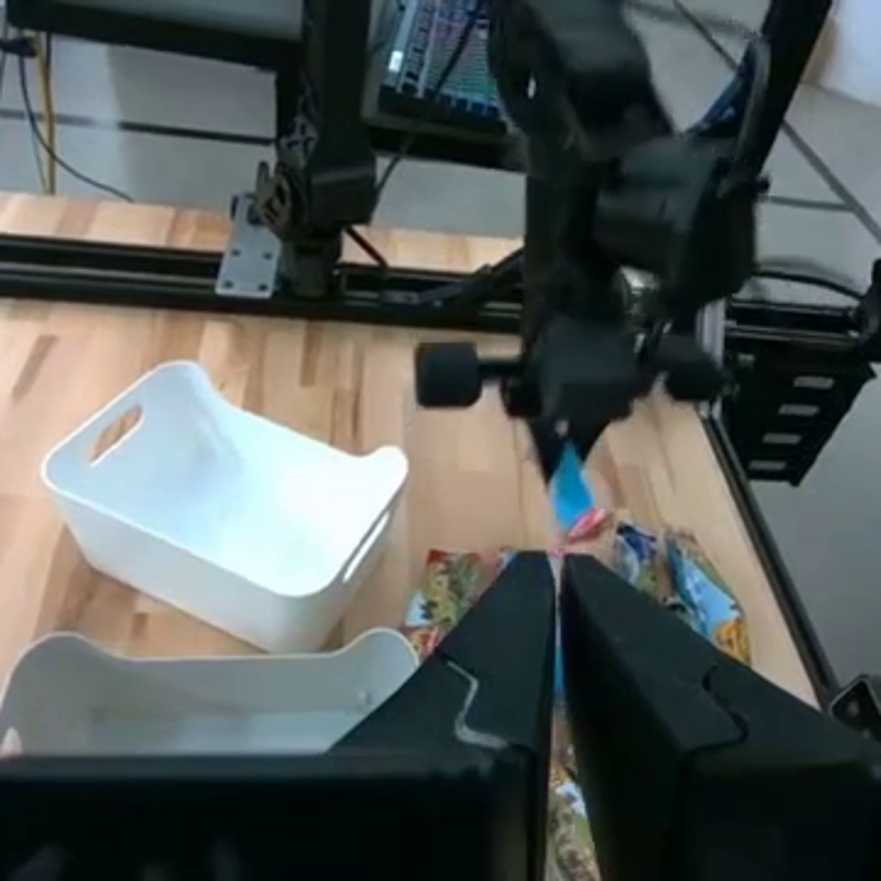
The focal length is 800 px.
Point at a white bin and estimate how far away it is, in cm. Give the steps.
Pixel: (228, 515)
Edges: (171, 604), (251, 415)
Size in the image = √((251 − 171)² + (604 − 415)²) = 205 px
Physical size ≈ 13.1 cm
Distance from the camera = focal length × physical size / size in the image = 800 × 13.1 / 205 = 51.1 cm
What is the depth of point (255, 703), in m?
0.438
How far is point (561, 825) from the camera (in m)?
0.418
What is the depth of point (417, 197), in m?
2.409
